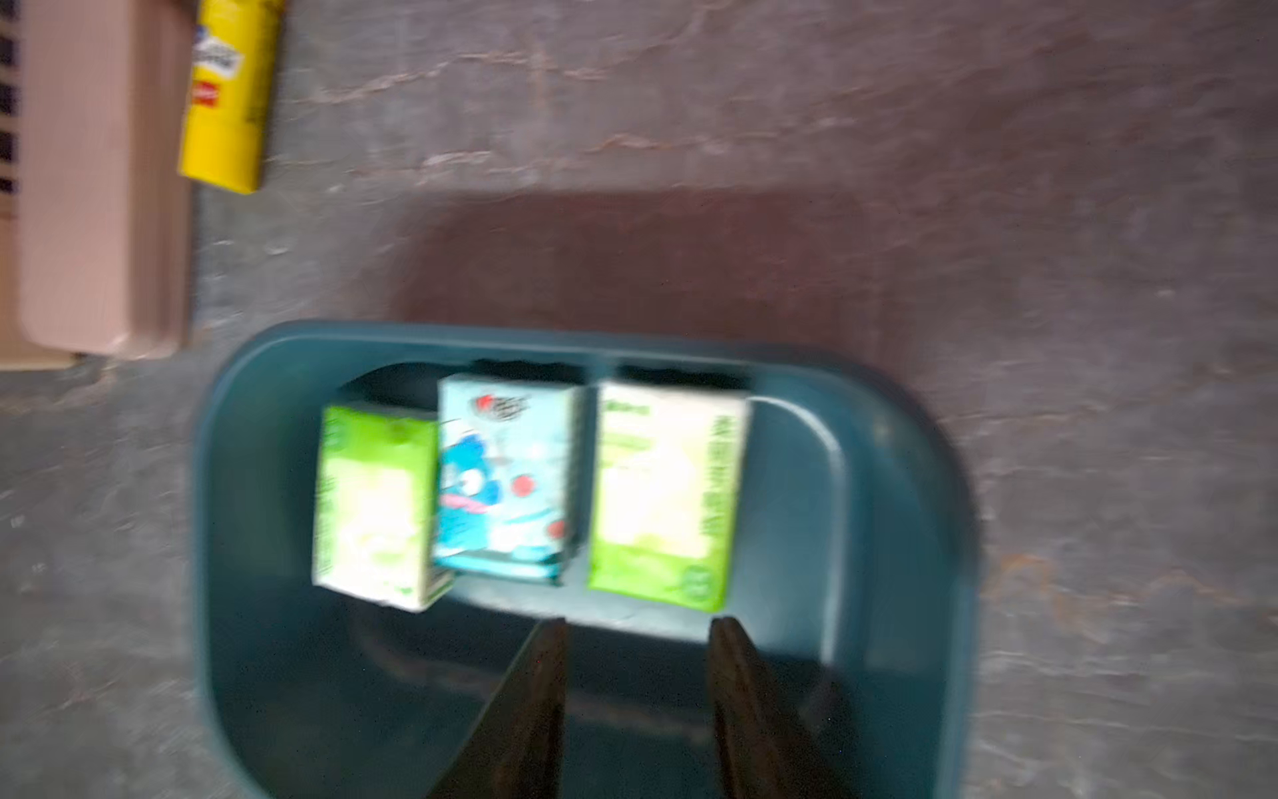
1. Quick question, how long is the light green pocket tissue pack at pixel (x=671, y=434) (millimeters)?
About 71 millimeters.
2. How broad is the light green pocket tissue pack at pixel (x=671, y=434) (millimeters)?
About 50 millimeters.
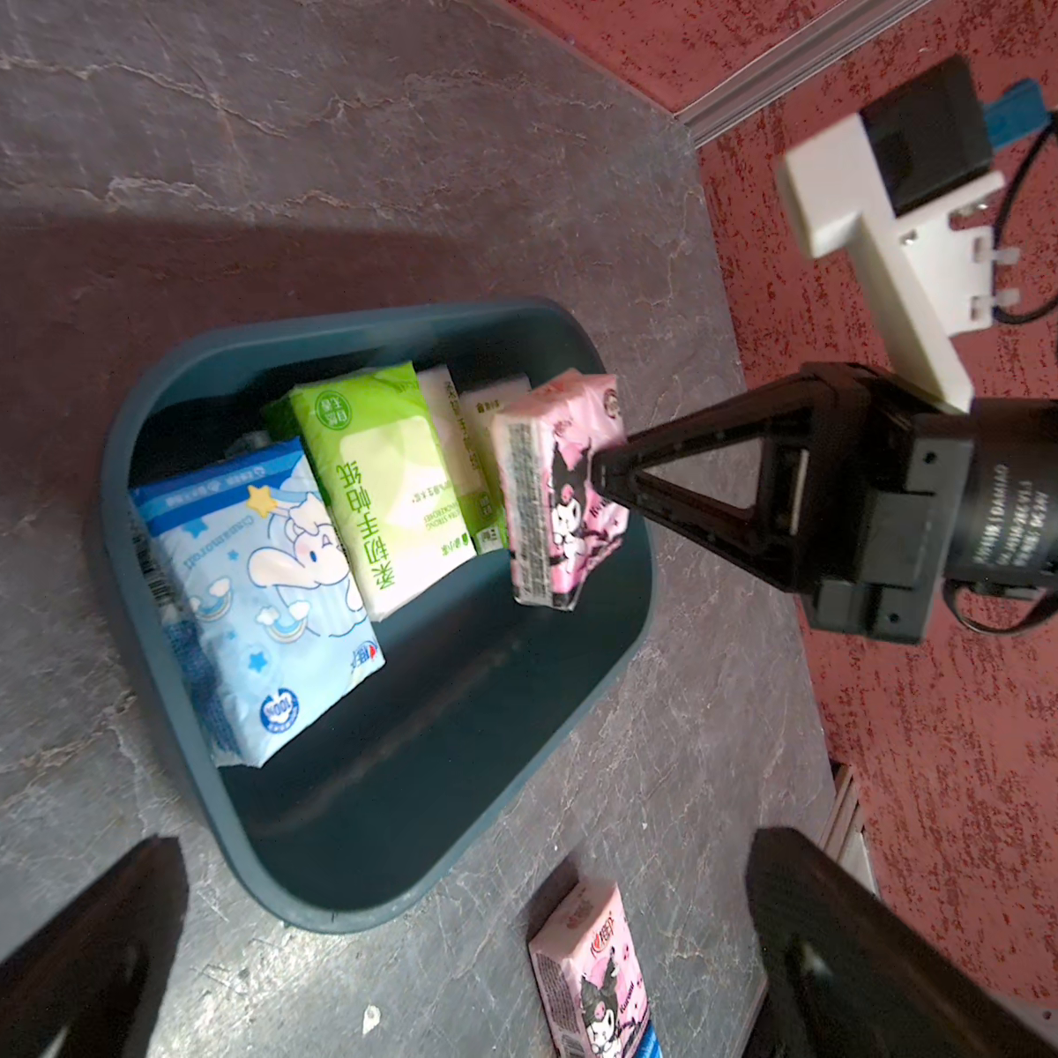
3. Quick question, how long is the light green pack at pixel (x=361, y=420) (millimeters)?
About 72 millimeters.
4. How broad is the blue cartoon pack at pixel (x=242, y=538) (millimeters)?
About 47 millimeters.
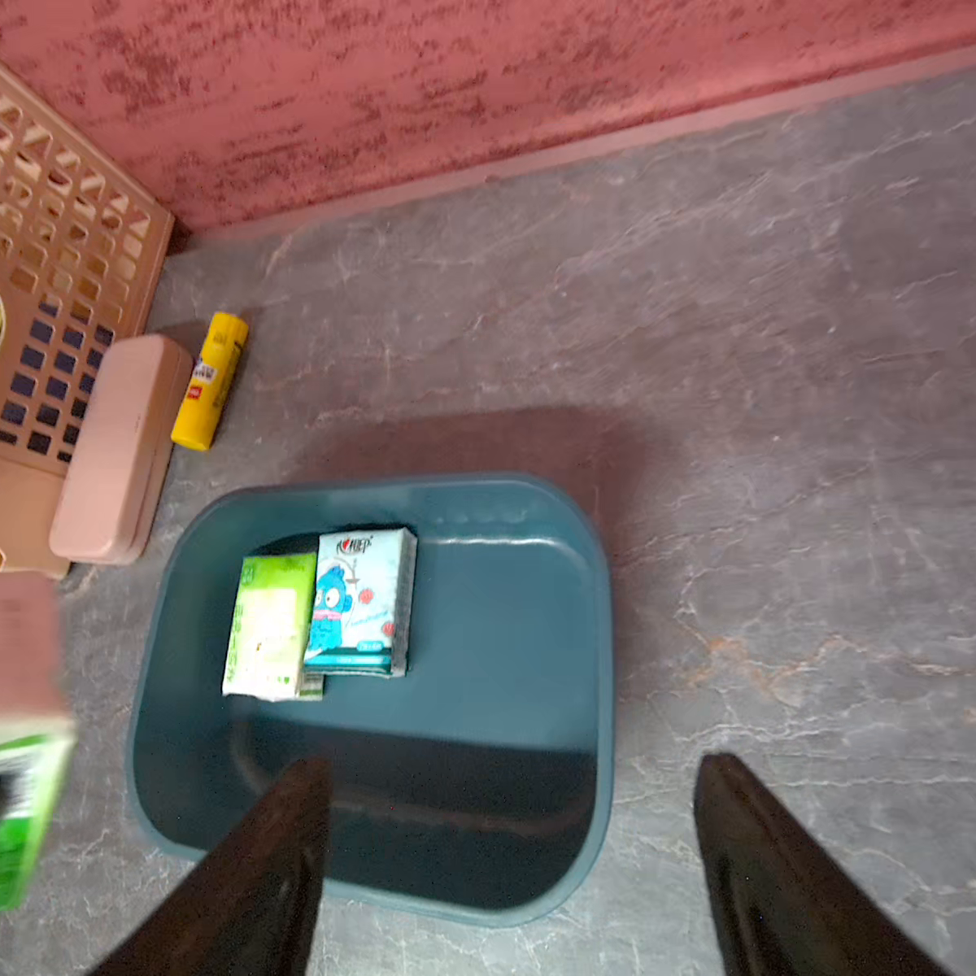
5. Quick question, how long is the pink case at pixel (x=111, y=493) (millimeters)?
About 164 millimeters.
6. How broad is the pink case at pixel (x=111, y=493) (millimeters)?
About 72 millimeters.
